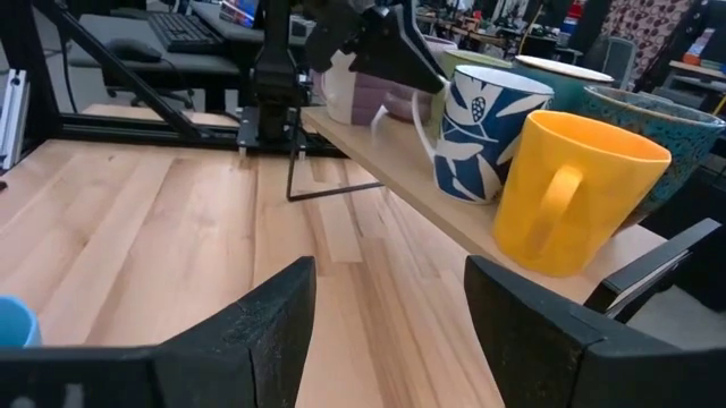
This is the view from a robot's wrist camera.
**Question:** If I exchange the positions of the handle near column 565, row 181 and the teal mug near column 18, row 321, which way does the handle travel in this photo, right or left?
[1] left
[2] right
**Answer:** 1

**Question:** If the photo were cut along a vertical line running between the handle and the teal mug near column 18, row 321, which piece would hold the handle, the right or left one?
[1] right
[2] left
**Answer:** 1

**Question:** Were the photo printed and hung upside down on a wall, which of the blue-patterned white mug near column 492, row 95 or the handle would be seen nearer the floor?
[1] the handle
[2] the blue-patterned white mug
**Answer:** 2

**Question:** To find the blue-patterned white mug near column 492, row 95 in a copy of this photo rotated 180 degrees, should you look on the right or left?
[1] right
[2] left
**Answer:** 2

